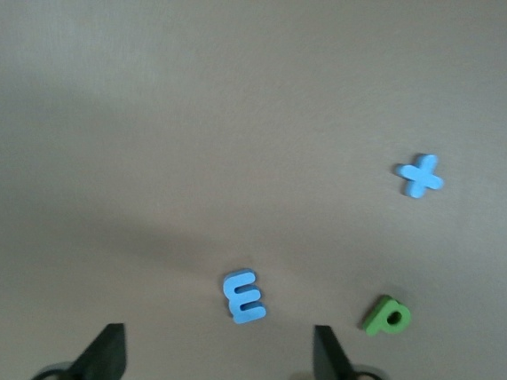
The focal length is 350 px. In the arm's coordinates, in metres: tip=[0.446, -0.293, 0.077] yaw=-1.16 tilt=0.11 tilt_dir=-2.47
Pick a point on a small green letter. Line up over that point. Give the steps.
Small green letter: at (391, 317)
Spot straight below the gripper: (222, 284)
Error right in the image: about 0.125 m
Error up in the image: about -0.034 m
Image right, in the arm's axes = (cos(yaw), sin(yaw)) = (cos(-1.16), sin(-1.16)) = (0.399, -0.917)
Image up, in the arm's axes = (-sin(yaw), cos(yaw)) = (0.917, 0.399)
Move = error right * image right + error up * image up = 0.125 * (0.399, -0.917) + (-0.034) * (0.917, 0.399) = (0.019, -0.128) m
Target = tip + move = (0.446, -0.293) + (0.019, -0.128) = (0.465, -0.421) m
Length of the move = sqrt(0.019^2 + (-0.128)^2) = 0.129 m
Already lined up (within 0.02 m)? 0.129 >= 0.02, so no
